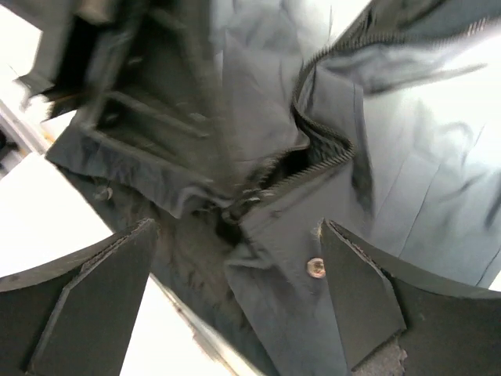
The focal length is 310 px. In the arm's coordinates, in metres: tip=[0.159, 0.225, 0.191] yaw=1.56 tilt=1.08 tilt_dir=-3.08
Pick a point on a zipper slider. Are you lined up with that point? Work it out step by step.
Zipper slider: pixel (249, 200)
Going straight down, the gripper lands at: (243, 229)
Gap right in the picture: about 0.003 m
Gap up in the picture: about 0.017 m
Picture right, in the arm's axes = (cos(yaw), sin(yaw)) = (cos(1.56), sin(1.56)) = (0.011, 1.000)
Picture up, in the arm's axes = (-sin(yaw), cos(yaw)) = (-1.000, 0.011)
Move = gap right * picture right + gap up * picture up = 0.003 * (0.011, 1.000) + 0.017 * (-1.000, 0.011) = (-0.017, 0.003) m
Target = tip + move = (0.159, 0.225) + (-0.017, 0.003) = (0.142, 0.228) m
Length of the move = sqrt((-0.017)^2 + 0.003^2) = 0.017 m
Lined up (within 0.02 m)? 0.017 < 0.02, so yes
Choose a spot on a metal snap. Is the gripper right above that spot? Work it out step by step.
Metal snap: pixel (315, 269)
Going straight down, the gripper lands at: (243, 229)
Gap right in the picture: about 0.038 m
Gap up in the picture: about -0.021 m
Picture right, in the arm's axes = (cos(yaw), sin(yaw)) = (cos(1.56), sin(1.56)) = (0.011, 1.000)
Picture up, in the arm's axes = (-sin(yaw), cos(yaw)) = (-1.000, 0.011)
Move = gap right * picture right + gap up * picture up = 0.038 * (0.011, 1.000) + (-0.021) * (-1.000, 0.011) = (0.021, 0.038) m
Target = tip + move = (0.159, 0.225) + (0.021, 0.038) = (0.180, 0.263) m
Length of the move = sqrt(0.021^2 + 0.038^2) = 0.043 m
Lined up (within 0.02 m)? 0.043 >= 0.02, so no
